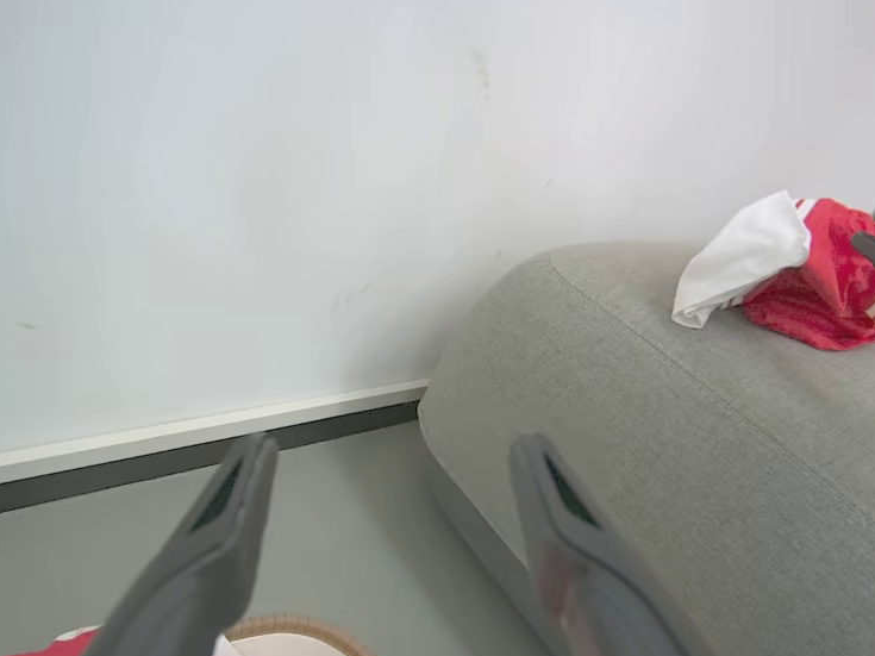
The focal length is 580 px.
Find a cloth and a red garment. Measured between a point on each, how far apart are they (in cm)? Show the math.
Cloth: at (782, 267), depth ~ 40.0 cm
Red garment: at (824, 302), depth ~ 41.5 cm
Offset in the image plane ~ 4.8 cm
Depth offset = 41.5 - 40.0 = 1.5 cm
Distance = sqrt(offset in the image plane**2 + depth offset**2) = sqrt(4.8**2 + 1.5**2) = 5.0 cm
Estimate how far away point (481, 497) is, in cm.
55.4
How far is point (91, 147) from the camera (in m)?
0.376
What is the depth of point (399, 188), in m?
0.541
